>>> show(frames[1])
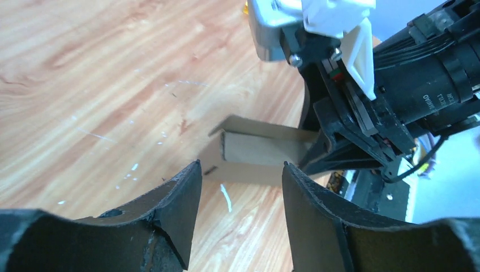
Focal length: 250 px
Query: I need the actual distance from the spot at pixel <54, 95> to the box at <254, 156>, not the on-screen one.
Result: 22.7 centimeters.
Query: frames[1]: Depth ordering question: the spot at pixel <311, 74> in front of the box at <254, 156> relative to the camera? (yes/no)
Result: Yes.
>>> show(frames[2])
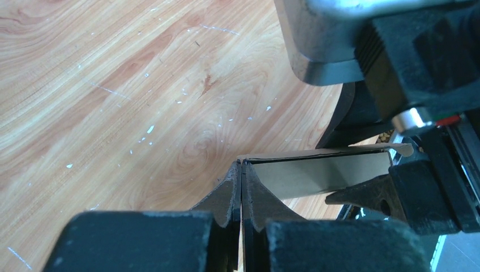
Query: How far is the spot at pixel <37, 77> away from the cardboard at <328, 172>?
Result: 24.7 centimeters.
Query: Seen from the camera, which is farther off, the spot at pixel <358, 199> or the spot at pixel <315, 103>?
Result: The spot at pixel <315, 103>.
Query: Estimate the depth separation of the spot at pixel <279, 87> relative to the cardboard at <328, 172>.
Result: 11.9 centimeters.
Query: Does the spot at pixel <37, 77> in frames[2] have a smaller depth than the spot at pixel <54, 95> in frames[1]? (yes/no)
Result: Yes.
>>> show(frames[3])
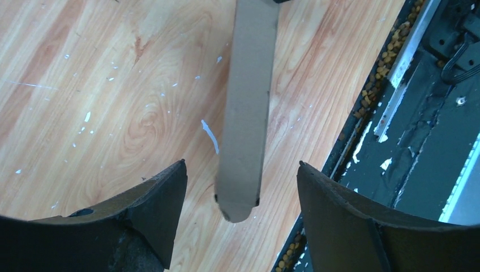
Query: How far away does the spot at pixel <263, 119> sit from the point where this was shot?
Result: 14.1 centimeters.
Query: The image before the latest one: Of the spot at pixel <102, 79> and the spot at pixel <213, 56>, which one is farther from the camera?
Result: The spot at pixel <213, 56>.
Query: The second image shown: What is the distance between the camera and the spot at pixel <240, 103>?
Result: 26.3 centimeters.
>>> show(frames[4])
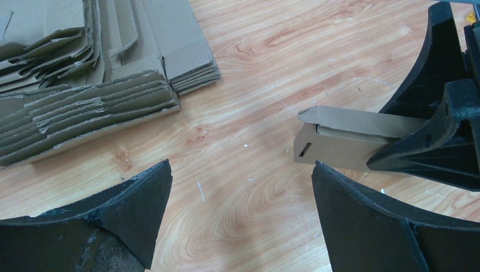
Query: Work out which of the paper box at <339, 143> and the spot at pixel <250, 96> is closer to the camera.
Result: The paper box at <339, 143>.
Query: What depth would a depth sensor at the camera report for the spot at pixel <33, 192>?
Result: 25.7 centimeters.
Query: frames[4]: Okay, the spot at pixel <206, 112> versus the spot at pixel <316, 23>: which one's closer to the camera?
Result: The spot at pixel <206, 112>.
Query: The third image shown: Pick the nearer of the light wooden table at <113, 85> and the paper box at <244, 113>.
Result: The paper box.
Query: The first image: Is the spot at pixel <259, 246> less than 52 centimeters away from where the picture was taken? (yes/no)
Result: Yes.
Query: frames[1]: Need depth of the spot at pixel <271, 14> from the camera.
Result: 10.3 centimeters.
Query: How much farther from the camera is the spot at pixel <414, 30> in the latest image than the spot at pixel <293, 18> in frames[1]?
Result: 25.6 centimeters.
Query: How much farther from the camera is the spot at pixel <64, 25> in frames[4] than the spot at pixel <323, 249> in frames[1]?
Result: 19.3 centimeters.
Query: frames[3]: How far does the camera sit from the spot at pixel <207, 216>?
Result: 22.3 centimeters.
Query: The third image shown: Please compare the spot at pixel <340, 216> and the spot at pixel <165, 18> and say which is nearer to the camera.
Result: The spot at pixel <340, 216>.
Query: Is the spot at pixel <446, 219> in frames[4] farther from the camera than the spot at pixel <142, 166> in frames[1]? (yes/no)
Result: No.
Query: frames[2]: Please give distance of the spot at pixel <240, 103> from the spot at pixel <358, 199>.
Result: 15.8 centimeters.
